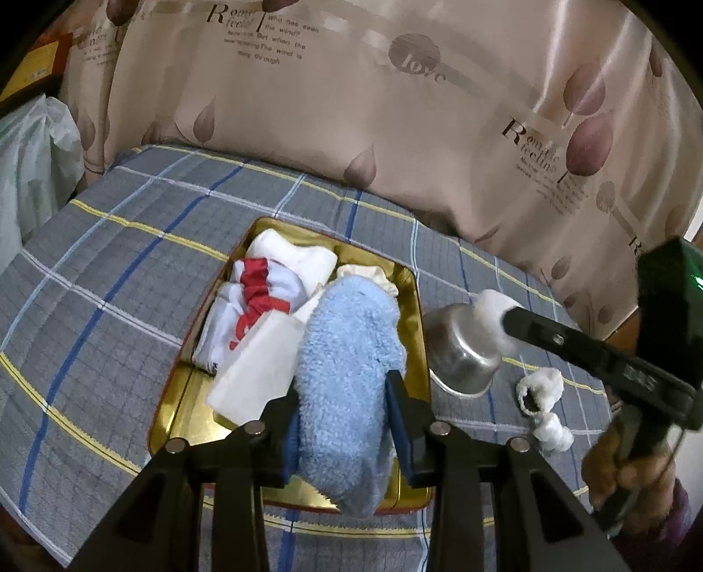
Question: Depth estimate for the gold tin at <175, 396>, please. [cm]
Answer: It's roughly 14.4cm from the lens.

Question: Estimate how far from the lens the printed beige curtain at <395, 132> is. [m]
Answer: The camera is 0.365m from the printed beige curtain at <395, 132>.

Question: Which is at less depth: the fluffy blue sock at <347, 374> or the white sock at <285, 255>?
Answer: That would be the fluffy blue sock.

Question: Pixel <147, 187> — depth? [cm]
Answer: Its depth is about 28.1cm.

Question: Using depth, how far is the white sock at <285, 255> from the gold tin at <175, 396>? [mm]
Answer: About 157mm, straight-line.

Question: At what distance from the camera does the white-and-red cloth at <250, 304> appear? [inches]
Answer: Looks like 8.1in.

